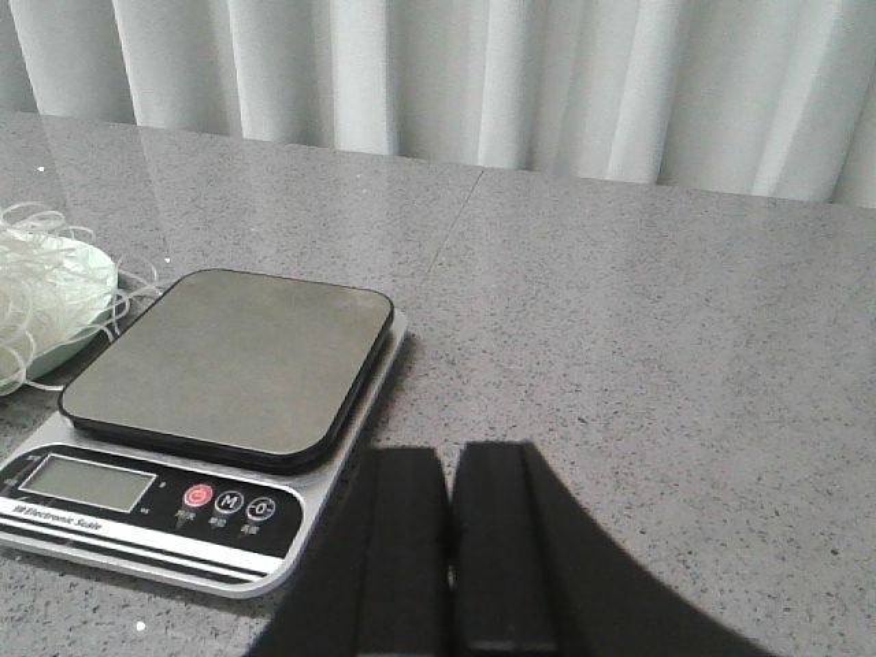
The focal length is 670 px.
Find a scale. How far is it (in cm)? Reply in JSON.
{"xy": [186, 464], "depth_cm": 31.1}
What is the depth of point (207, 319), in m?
0.383
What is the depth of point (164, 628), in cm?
26.9
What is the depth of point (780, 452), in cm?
36.0
